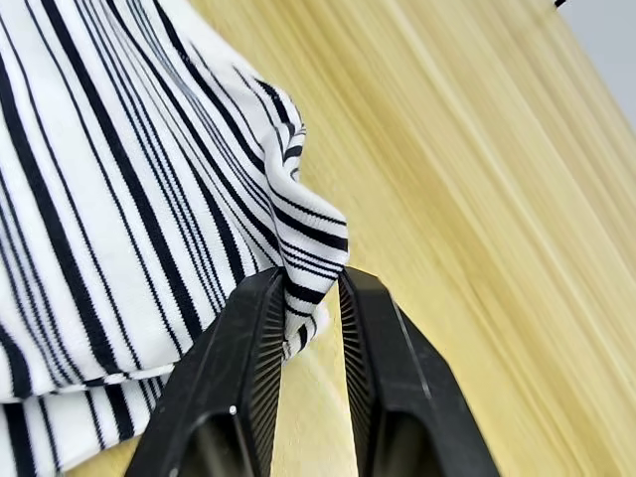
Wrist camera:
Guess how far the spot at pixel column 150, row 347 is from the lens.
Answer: The spot at pixel column 150, row 347 sits about 0.089 m away.
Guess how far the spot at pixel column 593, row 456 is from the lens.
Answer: The spot at pixel column 593, row 456 sits about 0.188 m away.
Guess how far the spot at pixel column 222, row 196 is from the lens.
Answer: The spot at pixel column 222, row 196 sits about 0.114 m away.
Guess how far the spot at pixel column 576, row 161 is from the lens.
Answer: The spot at pixel column 576, row 161 sits about 0.338 m away.
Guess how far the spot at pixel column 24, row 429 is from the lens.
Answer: The spot at pixel column 24, row 429 sits about 0.073 m away.
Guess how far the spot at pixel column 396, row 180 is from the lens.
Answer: The spot at pixel column 396, row 180 sits about 0.178 m away.
